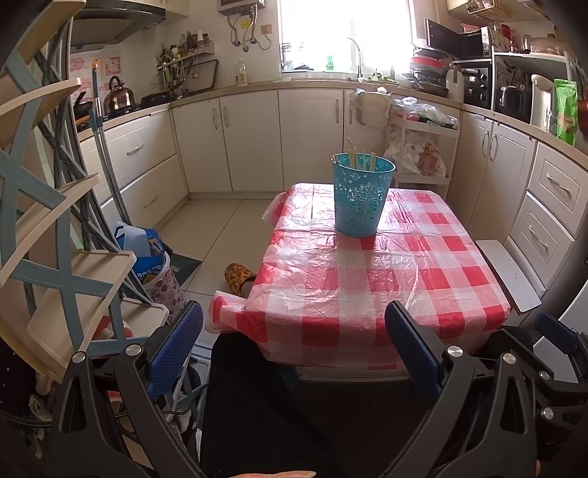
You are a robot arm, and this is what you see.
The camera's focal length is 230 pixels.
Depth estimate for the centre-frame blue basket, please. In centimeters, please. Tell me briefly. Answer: Estimated at 42.7 cm.
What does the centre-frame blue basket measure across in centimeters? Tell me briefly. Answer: 11.2 cm
